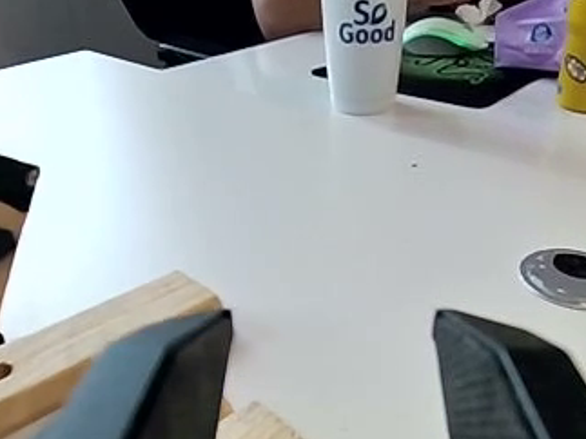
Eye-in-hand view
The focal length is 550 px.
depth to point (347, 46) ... 55 centimetres
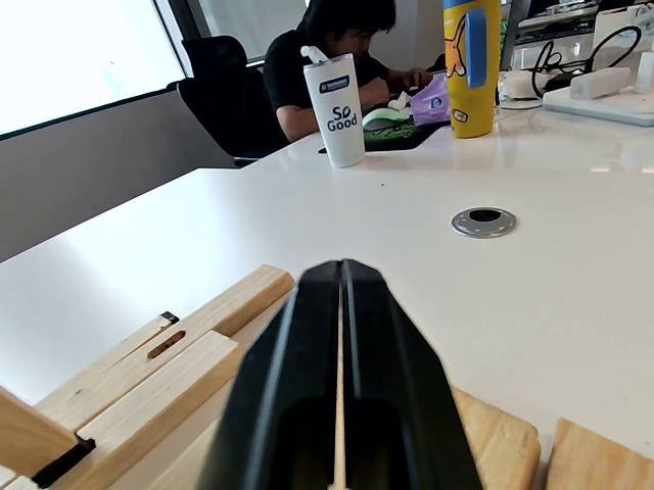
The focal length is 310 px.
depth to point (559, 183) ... 34 centimetres
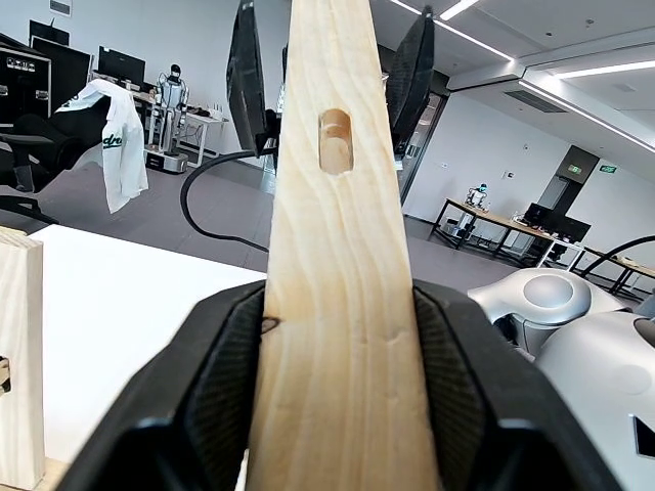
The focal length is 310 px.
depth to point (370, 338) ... 8 centimetres
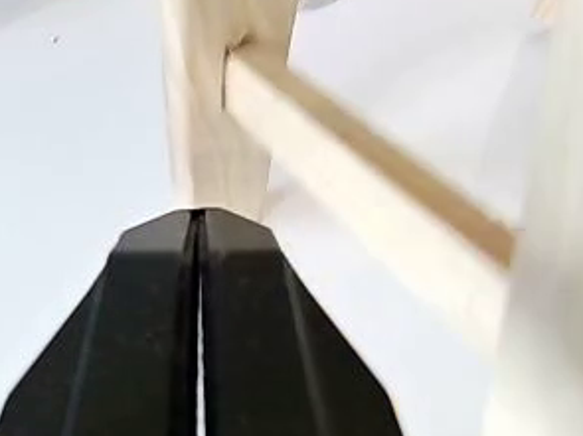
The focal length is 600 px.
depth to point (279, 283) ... 8 centimetres
